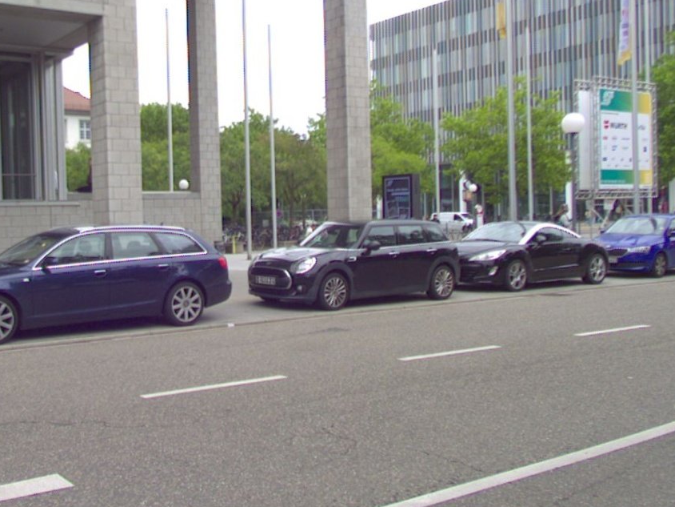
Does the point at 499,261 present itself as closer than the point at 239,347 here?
No

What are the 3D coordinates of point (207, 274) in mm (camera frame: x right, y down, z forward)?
(-1870, 290, 11402)

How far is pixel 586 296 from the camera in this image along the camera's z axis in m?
15.5

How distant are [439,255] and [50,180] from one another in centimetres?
737

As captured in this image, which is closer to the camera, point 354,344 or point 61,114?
point 354,344

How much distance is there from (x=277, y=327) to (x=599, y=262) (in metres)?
9.59

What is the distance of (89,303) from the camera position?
10.2 m

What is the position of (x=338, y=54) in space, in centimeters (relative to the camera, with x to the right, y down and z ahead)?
(-1, -396, 1660)

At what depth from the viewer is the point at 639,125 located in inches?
1070

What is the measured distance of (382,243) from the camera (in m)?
13.7

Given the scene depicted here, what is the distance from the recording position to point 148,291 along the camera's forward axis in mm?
10749

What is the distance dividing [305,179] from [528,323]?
104 feet

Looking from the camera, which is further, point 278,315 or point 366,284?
point 366,284

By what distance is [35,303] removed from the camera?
9736 mm

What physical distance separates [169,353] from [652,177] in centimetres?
2254

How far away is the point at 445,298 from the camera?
1504 cm

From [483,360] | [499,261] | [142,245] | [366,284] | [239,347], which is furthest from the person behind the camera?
[499,261]

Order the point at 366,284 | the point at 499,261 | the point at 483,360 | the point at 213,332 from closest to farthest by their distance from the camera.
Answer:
the point at 483,360, the point at 213,332, the point at 366,284, the point at 499,261

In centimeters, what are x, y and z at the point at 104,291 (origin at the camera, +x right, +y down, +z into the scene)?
(-309, 50, 1030)

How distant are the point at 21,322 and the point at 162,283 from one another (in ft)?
6.96

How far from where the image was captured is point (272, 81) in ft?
117

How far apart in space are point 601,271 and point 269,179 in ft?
85.1

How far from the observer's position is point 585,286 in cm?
1751
